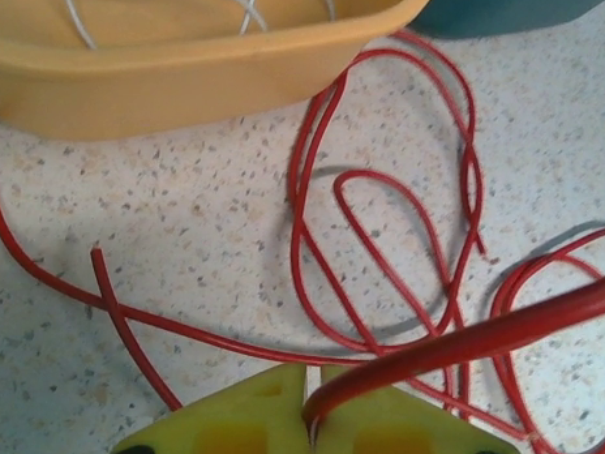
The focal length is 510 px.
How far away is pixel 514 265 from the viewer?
0.212 metres

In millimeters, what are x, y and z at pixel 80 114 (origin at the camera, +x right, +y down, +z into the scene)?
(-60, -30, 135)

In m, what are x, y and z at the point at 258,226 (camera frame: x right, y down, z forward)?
(-0.015, 0.000, 0.181)

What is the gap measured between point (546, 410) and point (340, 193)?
115mm

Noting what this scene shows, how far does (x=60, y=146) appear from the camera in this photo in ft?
0.545

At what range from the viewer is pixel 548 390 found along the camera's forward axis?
199 mm

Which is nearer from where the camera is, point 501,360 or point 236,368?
point 236,368

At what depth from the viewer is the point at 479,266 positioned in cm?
20.6

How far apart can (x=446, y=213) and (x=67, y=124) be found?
14.4 centimetres

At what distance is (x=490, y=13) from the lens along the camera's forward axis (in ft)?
0.684

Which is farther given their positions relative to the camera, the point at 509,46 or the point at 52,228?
the point at 509,46

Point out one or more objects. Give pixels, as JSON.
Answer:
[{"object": "red cables", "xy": [541, 320]}]

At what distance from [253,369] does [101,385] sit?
46mm

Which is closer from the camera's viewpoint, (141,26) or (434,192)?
(141,26)

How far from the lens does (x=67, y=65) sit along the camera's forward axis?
10.7 centimetres

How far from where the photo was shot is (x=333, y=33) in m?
0.134

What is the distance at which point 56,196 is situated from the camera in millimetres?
161

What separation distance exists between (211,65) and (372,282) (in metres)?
0.100
